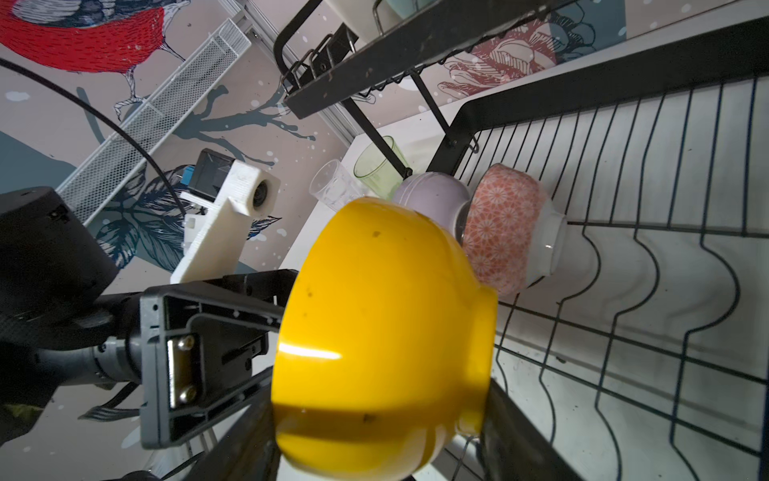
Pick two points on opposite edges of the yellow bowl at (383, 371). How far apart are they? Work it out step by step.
Real size ≈ 6.2 cm
Edge pixels: (281, 326), (491, 360)
Size in the image = √((491 - 281)² + (360 - 326)²) = 213 px
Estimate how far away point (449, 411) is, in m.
0.078
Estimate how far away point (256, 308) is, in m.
0.133
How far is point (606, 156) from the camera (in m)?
0.279
